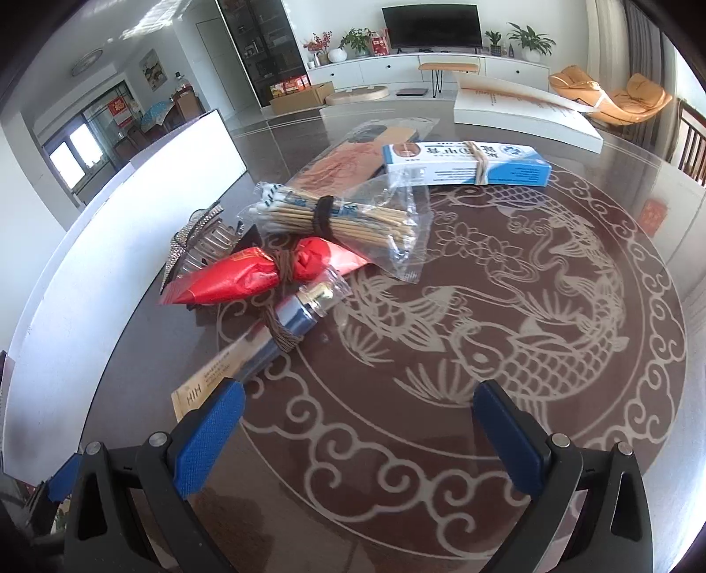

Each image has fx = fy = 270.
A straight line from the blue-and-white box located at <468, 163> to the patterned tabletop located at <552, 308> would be 12 centimetres long.
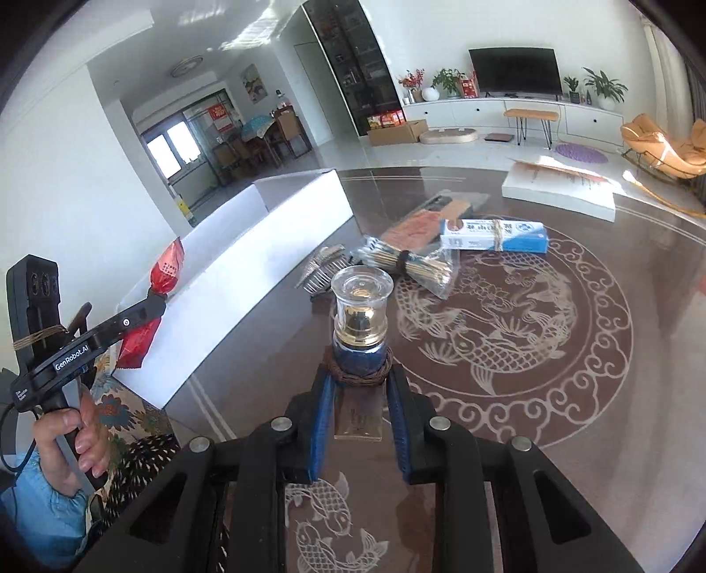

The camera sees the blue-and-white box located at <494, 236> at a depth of 30 centimetres.
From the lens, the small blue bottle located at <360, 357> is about 10 centimetres away.
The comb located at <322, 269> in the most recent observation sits 34 centimetres from the camera.
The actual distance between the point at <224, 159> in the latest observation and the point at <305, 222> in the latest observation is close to 527 centimetres.
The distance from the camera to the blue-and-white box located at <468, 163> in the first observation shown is 17 centimetres.
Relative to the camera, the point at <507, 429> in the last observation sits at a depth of 17 centimetres.
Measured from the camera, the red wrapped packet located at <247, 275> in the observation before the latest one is 13 centimetres away.
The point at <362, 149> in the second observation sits 305 centimetres from the camera.
